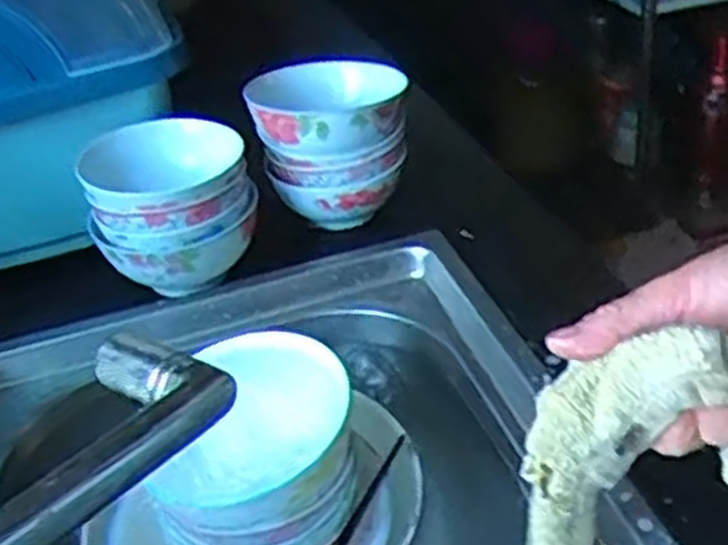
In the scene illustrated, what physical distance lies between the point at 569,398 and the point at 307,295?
337 mm

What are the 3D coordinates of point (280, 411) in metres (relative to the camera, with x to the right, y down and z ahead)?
(-0.045, 0.075, 0.500)

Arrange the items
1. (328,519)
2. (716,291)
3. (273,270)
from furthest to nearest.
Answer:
1. (273,270)
2. (328,519)
3. (716,291)

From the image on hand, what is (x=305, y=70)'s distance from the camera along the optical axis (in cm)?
74.0

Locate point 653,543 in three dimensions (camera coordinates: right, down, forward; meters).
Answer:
(0.144, 0.135, 0.456)

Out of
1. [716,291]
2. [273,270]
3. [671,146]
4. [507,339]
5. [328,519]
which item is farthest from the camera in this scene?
[671,146]

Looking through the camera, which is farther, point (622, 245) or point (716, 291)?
point (622, 245)

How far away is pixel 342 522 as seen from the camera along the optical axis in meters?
0.523

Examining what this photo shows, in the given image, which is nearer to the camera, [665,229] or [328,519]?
[328,519]

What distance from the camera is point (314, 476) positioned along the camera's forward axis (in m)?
0.477

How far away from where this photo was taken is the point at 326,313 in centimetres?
68.5

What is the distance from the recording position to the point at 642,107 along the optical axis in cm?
216.2

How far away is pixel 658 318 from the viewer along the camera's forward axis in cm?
38.0

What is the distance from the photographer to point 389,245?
71.2 cm

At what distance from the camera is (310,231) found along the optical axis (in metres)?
0.731

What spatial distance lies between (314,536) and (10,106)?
361 mm

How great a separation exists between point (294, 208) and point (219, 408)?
343mm

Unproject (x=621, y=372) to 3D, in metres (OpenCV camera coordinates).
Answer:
(0.104, 0.041, 0.367)

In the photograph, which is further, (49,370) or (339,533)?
(49,370)

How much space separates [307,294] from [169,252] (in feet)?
0.368

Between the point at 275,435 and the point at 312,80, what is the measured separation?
0.351 meters

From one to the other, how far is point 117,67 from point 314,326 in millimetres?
235

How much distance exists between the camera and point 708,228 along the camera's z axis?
2310mm
